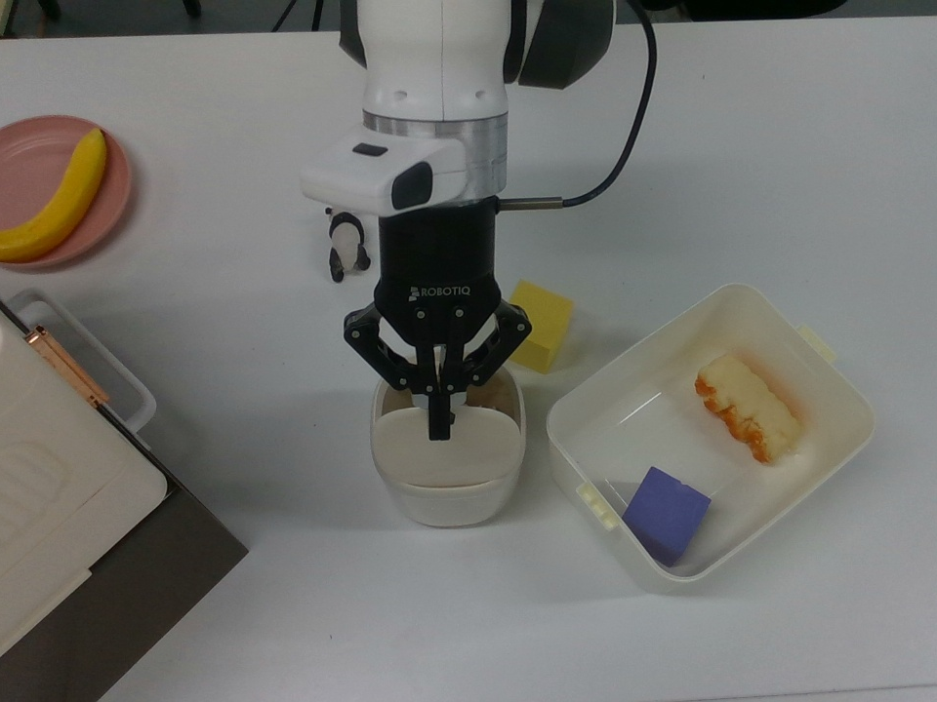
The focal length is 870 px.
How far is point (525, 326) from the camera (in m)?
0.586
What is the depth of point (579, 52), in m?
0.572
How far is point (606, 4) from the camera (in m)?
0.568
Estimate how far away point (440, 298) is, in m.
0.569
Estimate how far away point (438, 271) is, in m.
0.533
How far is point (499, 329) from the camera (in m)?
0.586
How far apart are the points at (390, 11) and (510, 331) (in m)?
0.216
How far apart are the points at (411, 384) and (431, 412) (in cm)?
2.5
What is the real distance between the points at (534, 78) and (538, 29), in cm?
4.3
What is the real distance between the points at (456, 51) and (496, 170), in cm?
7.5
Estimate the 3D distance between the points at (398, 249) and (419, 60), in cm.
11.3
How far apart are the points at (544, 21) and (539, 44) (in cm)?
1.5
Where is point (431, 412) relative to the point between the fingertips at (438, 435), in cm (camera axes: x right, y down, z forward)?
-0.3, -1.8, -2.1
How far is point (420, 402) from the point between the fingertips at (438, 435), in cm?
3.5
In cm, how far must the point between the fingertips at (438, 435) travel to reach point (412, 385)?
4.9
